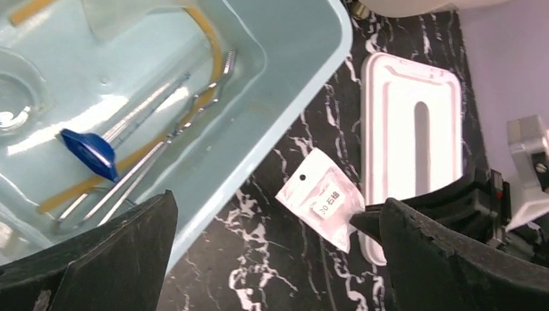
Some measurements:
Is the point at (147, 281) nearer to the camera than the point at (67, 219), or the other way round?
the point at (147, 281)

Report the depth value at the point at (257, 58).
15 in

Along the viewing direction, how far away is the point at (95, 187)?
13 in

Find the distance between the point at (203, 192) and the camera.
10 in

How far from the camera would you say the point at (65, 14) is?
13 in

The point at (295, 221): more than 8 in from the lens or not? Answer yes or no.
yes

How far apart, point to point, are the point at (257, 58) and the point at (147, 281)?
12 in

